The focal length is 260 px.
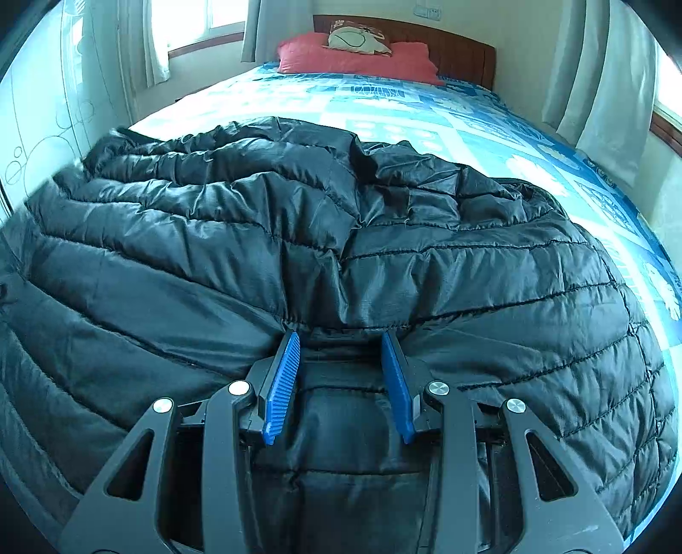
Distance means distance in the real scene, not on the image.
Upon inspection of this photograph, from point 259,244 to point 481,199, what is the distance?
15.9 centimetres

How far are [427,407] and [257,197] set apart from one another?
133 millimetres

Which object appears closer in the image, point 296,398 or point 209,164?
point 296,398

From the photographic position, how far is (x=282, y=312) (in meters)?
0.123

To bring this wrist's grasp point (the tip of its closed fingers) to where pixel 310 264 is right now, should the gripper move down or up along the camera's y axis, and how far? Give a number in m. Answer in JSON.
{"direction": "up", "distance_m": 0.041}

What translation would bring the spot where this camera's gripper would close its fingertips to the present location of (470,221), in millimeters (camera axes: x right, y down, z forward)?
(88, -73, 33)

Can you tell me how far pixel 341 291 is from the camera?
128 mm

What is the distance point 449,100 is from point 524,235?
80.3cm

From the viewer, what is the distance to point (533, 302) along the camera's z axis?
125 mm

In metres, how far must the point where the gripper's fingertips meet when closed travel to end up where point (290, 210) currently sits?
0.077

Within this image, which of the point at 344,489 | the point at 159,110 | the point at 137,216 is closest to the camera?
the point at 344,489

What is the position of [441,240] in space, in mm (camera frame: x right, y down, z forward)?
(60, -20, 146)

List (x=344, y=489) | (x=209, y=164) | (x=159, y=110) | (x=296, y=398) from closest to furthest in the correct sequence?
(x=344, y=489) < (x=296, y=398) < (x=209, y=164) < (x=159, y=110)

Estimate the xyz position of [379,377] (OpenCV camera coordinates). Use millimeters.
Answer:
(17, 47, 112)

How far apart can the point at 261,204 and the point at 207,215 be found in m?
0.034

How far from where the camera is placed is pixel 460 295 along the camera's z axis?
0.421 feet

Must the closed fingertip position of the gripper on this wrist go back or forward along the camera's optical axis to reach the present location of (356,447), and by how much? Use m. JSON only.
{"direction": "back", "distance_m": 0.037}

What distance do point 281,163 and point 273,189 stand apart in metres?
0.025

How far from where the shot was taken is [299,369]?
115 mm

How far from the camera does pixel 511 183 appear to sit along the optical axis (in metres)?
0.196

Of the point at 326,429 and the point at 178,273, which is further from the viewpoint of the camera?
the point at 178,273

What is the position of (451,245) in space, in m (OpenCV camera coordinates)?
(0.065, -0.017, 0.144)

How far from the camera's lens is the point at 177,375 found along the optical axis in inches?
3.90

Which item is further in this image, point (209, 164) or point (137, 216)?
point (209, 164)

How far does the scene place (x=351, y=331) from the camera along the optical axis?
0.399ft

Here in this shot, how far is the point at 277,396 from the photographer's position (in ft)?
0.248

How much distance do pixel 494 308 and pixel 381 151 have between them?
0.140m
